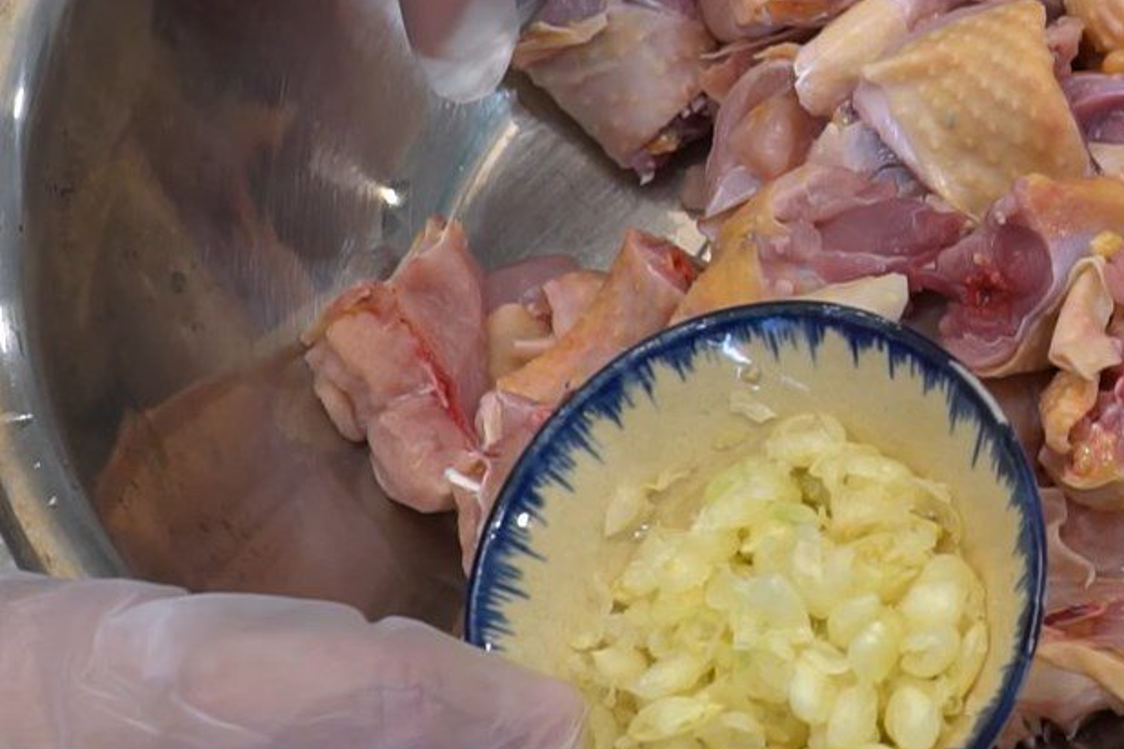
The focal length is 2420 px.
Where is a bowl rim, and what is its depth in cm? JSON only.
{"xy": [933, 382], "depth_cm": 43.9}
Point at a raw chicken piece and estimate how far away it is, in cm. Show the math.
Pixel: (564, 364)
Edge pixels: (455, 509), (666, 244)
Size in the image = sqrt((666 - 455)^2 + (509 - 244)^2) = 339 px
True size ≈ 7.2 cm
Depth = focal length * true size / size in the image = 2420 * 7.2 / 339 = 51.4 cm
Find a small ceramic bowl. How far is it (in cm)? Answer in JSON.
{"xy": [695, 433], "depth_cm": 45.7}
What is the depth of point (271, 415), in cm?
52.5
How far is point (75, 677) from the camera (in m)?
0.405
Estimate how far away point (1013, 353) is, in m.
0.479
